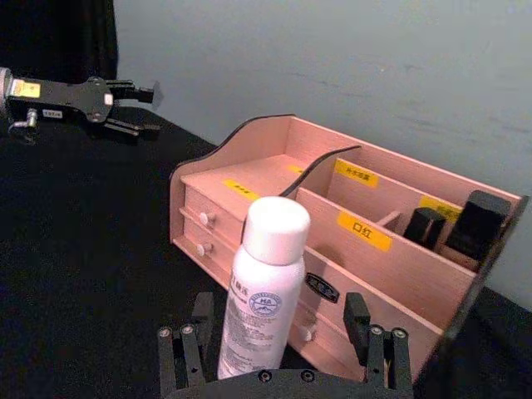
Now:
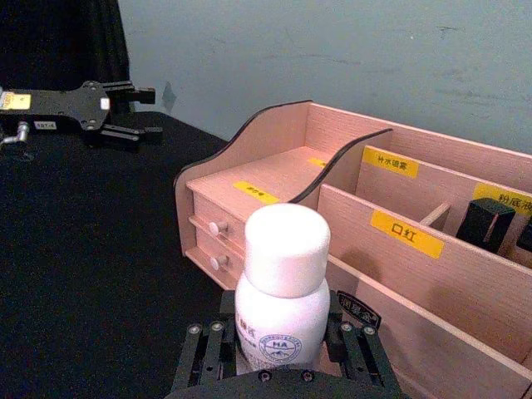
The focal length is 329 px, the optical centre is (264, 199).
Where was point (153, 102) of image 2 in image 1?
[150, 102]
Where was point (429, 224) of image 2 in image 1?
[383, 225]
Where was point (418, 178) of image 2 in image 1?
[377, 188]
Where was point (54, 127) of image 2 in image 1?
[60, 116]
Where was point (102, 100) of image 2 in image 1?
[106, 95]
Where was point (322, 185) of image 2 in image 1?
[299, 188]
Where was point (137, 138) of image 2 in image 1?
[137, 133]
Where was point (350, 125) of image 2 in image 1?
[325, 139]
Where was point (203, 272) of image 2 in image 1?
[188, 258]
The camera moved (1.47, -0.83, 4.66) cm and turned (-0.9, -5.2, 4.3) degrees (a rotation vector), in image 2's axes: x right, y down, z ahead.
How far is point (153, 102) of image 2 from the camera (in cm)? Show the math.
Match in image 1: (150, 102)
Lens distortion: small
Corrected for the turn = (150, 102) rotated by (0.9, 5.2, -4.3) degrees = (175, 107)
Parallax in x = 175 - 153 = 22 px
Pixels from centre = 175 - 264 = -89 px
Depth = (focal length * move right - pixels from centre * move ahead) / parallax = (329 * 1.47 - (-89) * 4.66) / 22 = (483.63 - (-414.74)) / 22 = 898.37 / 22 = 40.8 cm
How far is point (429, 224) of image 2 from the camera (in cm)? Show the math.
Match in image 1: (383, 225)
Lens distortion: small
Corrected for the turn = (383, 225) rotated by (0.9, 5.2, -4.3) degrees = (419, 210)
Parallax in y = 210 - 224 = -14 px
Pixels from centre = 210 - 199 = 11 px
Depth = (focal length * move down - pixels from centre * move ahead) / parallax = (329 * (-0.83) - 11 * 4.66) / (-14) = (-273.07 - 51.26) / (-14) = -324.33 / (-14) = 23.2 cm
